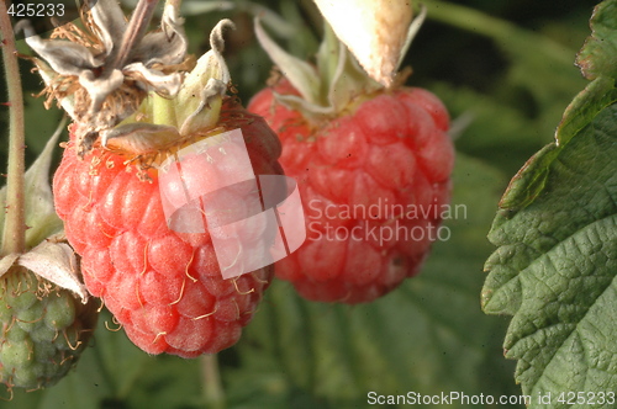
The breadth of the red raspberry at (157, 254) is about 0.02 metres.
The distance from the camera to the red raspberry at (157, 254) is 0.10 metres.
